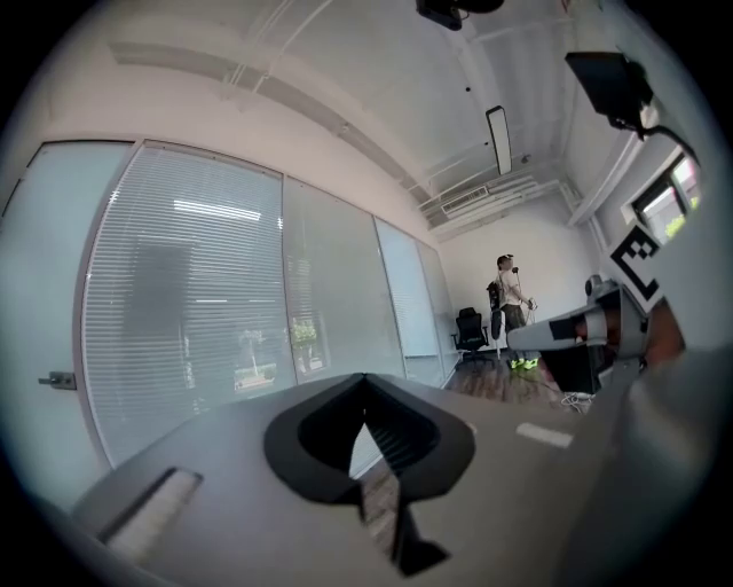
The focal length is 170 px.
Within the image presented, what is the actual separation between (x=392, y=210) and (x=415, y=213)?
77.2cm

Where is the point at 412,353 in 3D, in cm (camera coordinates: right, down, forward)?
(42.3, 52.4, 142.1)

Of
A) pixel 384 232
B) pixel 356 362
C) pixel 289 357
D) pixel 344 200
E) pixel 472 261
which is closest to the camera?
pixel 289 357

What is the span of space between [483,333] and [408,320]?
1.553m

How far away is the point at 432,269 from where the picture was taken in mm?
2280

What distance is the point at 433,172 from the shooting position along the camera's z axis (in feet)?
6.742

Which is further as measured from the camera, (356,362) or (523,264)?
(523,264)

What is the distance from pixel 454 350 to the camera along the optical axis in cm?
218.2

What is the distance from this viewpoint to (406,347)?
1370 millimetres

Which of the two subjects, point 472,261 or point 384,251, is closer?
point 384,251

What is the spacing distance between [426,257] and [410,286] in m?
0.799

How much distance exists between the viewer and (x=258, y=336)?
639mm

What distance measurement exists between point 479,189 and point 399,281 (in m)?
1.905

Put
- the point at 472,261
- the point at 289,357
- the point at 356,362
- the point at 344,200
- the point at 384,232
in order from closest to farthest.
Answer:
the point at 289,357, the point at 356,362, the point at 344,200, the point at 384,232, the point at 472,261

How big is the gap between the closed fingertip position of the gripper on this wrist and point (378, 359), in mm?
1076

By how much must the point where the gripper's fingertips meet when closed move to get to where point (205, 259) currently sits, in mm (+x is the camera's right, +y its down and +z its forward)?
(-642, -189, 432)

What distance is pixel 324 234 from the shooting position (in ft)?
3.415

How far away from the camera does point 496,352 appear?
215.0 centimetres

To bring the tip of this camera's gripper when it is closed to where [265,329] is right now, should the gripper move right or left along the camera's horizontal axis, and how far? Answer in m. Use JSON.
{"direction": "left", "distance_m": 0.428}

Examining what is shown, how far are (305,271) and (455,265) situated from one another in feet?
8.498

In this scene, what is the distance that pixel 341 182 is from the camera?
130.7cm

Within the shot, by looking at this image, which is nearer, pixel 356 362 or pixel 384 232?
pixel 356 362

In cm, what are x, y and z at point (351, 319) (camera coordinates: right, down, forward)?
(-7.9, 15.7, 103.1)

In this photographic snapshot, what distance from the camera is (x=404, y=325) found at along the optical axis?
1434 millimetres

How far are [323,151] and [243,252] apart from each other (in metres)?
1.214

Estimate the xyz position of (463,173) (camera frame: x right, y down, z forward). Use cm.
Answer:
(144.9, -175.2, 202.2)

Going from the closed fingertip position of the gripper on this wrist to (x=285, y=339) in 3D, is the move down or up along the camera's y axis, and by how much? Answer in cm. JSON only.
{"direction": "down", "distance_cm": 15.5}
